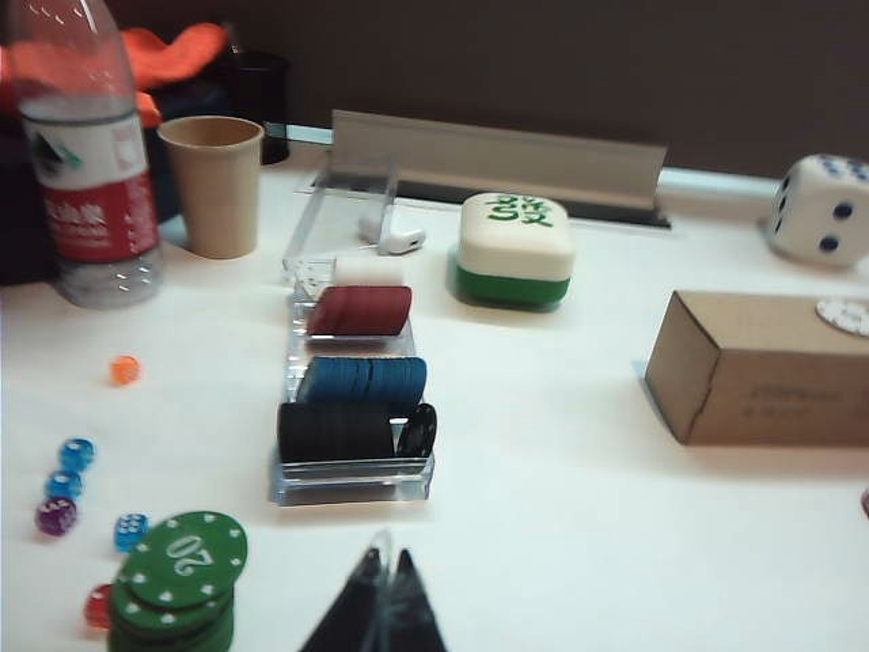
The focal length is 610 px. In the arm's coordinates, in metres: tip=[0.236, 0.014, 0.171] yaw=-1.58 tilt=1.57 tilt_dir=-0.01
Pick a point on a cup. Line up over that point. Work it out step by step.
Cup: pixel (216, 184)
Spot straight below the gripper: below the image
Error right in the image ≈ -0.157 m
Error up in the image ≈ 0.375 m
Image right, in the arm's axes = (cos(yaw), sin(yaw)) = (cos(-1.58), sin(-1.58)) = (-0.009, -1.000)
Image up, in the arm's axes = (-sin(yaw), cos(yaw)) = (1.000, -0.009)
Move = error right × image right + error up × image up = -0.157 × (-0.009, -1.000) + 0.375 × (1.000, -0.009) = (0.376, 0.154) m
Target = tip + move = (0.236, 0.014) + (0.376, 0.154) = (0.612, 0.168) m
Length of the move = √(0.376² + 0.154²) = 0.406 m
Lined up before the move (within 0.02 m)? 0.406 ≥ 0.02, so no
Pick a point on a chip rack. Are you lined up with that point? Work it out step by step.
Chip rack: pixel (355, 406)
Spot straight below the gripper: below the image
Error right in the image ≈ -0.030 m
Error up in the image ≈ 0.177 m
Image right, in the arm's axes = (cos(yaw), sin(yaw)) = (cos(-1.58), sin(-1.58)) = (-0.009, -1.000)
Image up, in the arm's axes = (-sin(yaw), cos(yaw)) = (1.000, -0.009)
Move = error right × image right + error up × image up = -0.030 × (-0.009, -1.000) + 0.177 × (1.000, -0.009) = (0.177, 0.028) m
Target = tip + move = (0.236, 0.014) + (0.177, 0.028) = (0.413, 0.042) m
Length of the move = √(0.177² + 0.028²) = 0.179 m
Lined up (within 0.02 m)? 0.179 ≥ 0.02, so no
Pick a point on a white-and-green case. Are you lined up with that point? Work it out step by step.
White-and-green case: pixel (513, 249)
Spot straight below the gripper: below the image
Error right in the image ≈ 0.058 m
Error up in the image ≈ 0.342 m
Image right, in the arm's axes = (cos(yaw), sin(yaw)) = (cos(-1.58), sin(-1.58)) = (-0.009, -1.000)
Image up, in the arm's axes = (-sin(yaw), cos(yaw)) = (1.000, -0.009)
Move = error right × image right + error up × image up = 0.058 × (-0.009, -1.000) + 0.342 × (1.000, -0.009) = (0.341, -0.061) m
Target = tip + move = (0.236, 0.014) + (0.341, -0.061) = (0.577, -0.047) m
Length of the move = √(0.341² + (-0.061)²) = 0.346 m
Lined up (within 0.02 m)? 0.346 ≥ 0.02, so no
